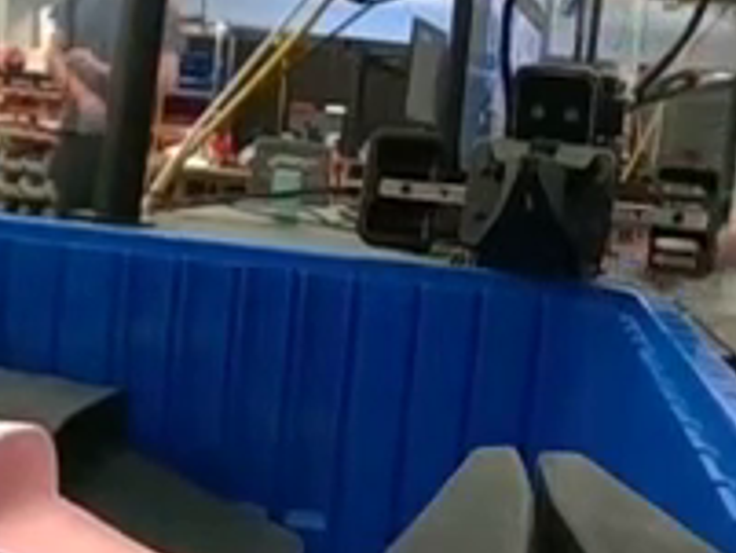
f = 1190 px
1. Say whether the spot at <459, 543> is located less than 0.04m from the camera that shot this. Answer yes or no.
No
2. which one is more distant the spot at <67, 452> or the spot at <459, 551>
spot at <67, 452>
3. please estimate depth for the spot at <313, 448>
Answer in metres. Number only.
0.640
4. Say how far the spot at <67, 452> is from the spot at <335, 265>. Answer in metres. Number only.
0.166
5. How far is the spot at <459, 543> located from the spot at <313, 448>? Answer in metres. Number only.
0.563
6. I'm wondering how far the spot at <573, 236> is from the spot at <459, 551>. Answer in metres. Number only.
0.497
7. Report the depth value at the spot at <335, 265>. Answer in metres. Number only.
0.630
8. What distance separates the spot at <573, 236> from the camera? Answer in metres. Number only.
0.568
